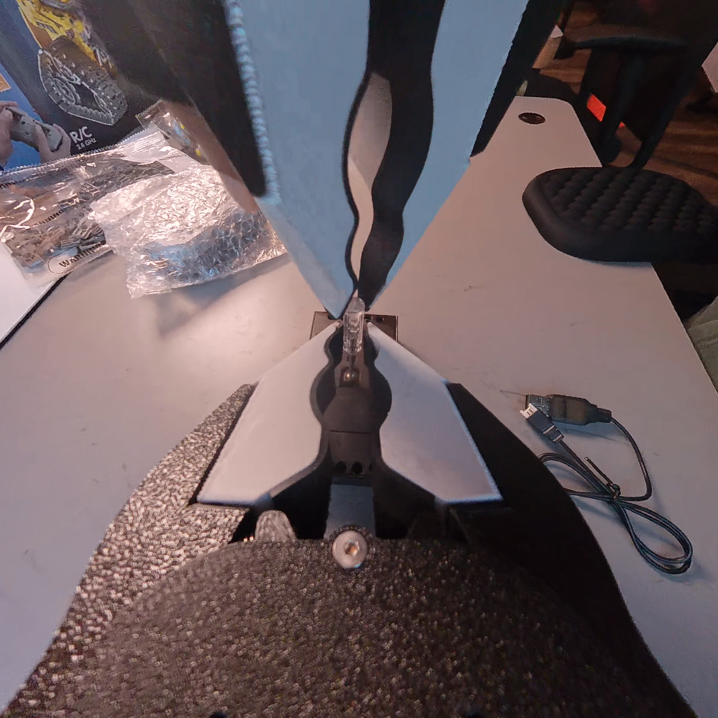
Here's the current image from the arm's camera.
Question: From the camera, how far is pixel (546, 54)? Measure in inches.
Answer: 16.5 in

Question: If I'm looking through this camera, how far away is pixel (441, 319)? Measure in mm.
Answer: 231 mm

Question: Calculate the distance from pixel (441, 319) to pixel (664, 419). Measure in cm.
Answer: 15.1 cm

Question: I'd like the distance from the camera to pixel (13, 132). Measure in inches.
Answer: 11.8 in

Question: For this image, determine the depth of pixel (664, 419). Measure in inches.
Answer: 7.5 in

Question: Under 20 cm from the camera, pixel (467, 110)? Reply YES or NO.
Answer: YES

